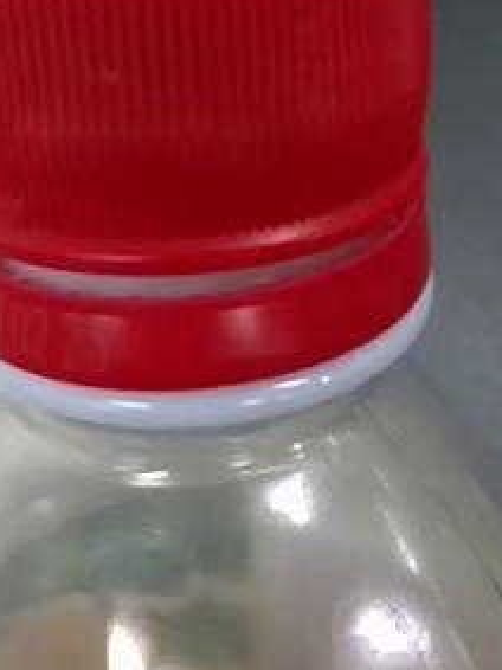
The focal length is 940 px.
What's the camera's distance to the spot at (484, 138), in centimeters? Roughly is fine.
Estimated at 136 centimeters.

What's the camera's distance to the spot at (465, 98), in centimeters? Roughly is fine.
The spot at (465, 98) sits about 138 centimeters away.

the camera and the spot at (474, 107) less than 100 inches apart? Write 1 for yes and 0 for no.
1

